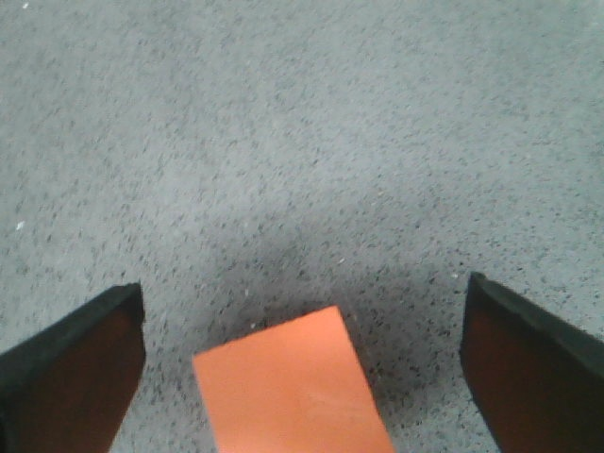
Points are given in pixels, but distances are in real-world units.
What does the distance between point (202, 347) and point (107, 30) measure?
0.738 ft

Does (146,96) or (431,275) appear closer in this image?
(431,275)

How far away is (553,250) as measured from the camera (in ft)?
0.882

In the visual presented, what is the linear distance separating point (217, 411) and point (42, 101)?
0.744 feet

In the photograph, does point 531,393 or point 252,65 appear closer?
point 531,393

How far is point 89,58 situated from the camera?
0.307 meters

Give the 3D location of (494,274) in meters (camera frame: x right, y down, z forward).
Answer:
(0.107, 0.038, 0.260)

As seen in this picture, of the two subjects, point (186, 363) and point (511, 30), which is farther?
point (511, 30)

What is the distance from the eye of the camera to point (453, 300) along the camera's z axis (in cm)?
25.2

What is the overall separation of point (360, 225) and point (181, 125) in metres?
0.127

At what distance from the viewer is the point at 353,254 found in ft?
0.851

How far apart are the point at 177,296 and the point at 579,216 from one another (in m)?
0.238

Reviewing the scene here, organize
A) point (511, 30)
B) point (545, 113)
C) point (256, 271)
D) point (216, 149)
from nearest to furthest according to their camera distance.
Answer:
point (256, 271)
point (216, 149)
point (545, 113)
point (511, 30)

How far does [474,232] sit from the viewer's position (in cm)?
27.0

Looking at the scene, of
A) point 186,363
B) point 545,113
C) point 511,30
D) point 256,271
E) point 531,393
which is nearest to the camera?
point 531,393

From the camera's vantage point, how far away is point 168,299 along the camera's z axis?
241 millimetres

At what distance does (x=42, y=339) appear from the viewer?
7.8 centimetres

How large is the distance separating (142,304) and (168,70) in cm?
23.6

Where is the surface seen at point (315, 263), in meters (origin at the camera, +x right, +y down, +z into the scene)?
(0.007, 0.032, 0.255)

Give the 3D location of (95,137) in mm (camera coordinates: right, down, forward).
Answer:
(-125, -41, 281)

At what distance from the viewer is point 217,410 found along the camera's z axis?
0.541 ft

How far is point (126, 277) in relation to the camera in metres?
0.244

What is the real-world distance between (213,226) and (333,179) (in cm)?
7.6
